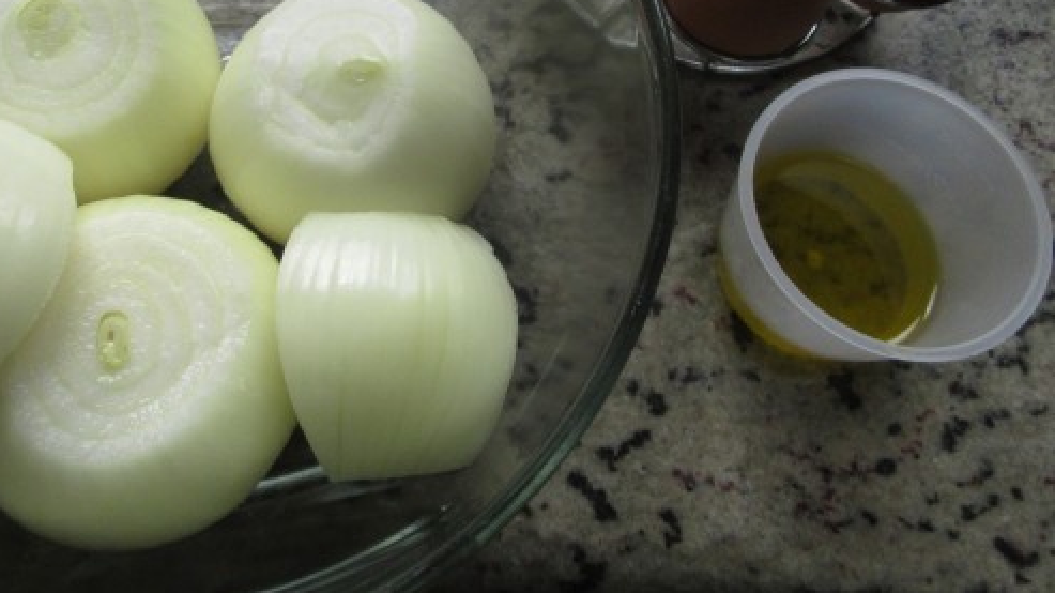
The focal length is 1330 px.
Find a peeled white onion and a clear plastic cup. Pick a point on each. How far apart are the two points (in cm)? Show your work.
Peeled white onion: at (138, 384), depth: about 28.6 cm
Clear plastic cup: at (938, 185), depth: about 33.8 cm
Offset across the image: about 19.7 cm
Depth offset = 33.8 - 28.6 = 5.2 cm
Total distance = sqrt(offset across the image^2 + depth offset^2) = sqrt(19.7^2 + 5.2^2) = 20.4 cm
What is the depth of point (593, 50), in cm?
34.1
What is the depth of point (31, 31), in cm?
31.4
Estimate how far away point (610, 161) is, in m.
0.33
